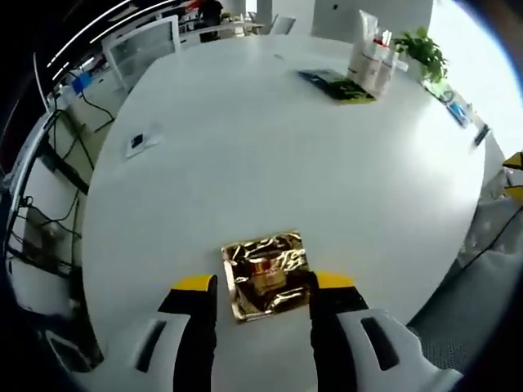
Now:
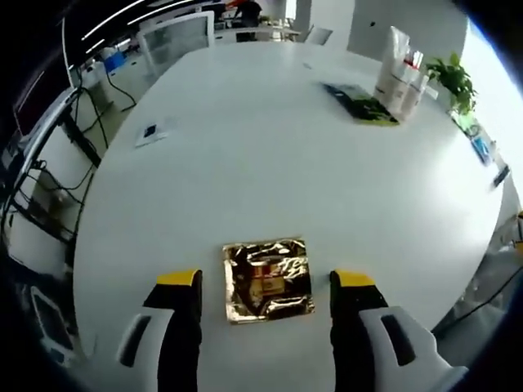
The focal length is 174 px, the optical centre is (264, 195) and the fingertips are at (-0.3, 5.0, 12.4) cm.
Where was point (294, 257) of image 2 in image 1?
[291, 250]
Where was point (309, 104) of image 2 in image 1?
[287, 93]
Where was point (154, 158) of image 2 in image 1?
[146, 166]
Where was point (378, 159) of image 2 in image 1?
[362, 135]
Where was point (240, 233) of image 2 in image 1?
[237, 231]
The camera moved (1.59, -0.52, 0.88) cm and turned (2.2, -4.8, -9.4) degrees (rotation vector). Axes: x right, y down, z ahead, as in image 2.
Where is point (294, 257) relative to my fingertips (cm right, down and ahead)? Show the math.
Same point in image 1: (291, 250)
Lens distortion: small
Corrected for the turn = (291, 250) rotated by (-2.2, 4.8, 9.4) degrees = (296, 263)
Disparity in y = 263 - 257 = 6 px, too small to triangulate
Depth by eye ≈ 12.2 cm
Right of the camera ≈ 2.2 cm
Down from the camera ≈ 4.6 cm
Offset = (right, down, depth) - fingertips = (2.2, 4.6, 12.2) - (-0.3, 5.0, 12.4) = (2.5, -0.4, -0.2) cm
If I closed now, would that point be between the fingertips? maybe
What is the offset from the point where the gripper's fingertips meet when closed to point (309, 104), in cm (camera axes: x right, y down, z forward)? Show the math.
Same point in image 1: (287, 93)
Lens distortion: too large to triangulate
Depth by eye ≈ 23.9 cm
Right of the camera ≈ 7.0 cm
Down from the camera ≈ -14.1 cm
Offset = (right, down, depth) - fingertips = (7.0, -14.1, 23.9) - (-0.3, 5.0, 12.4) = (7.3, -19.1, 11.5) cm
If I closed now, would that point be between the fingertips? no
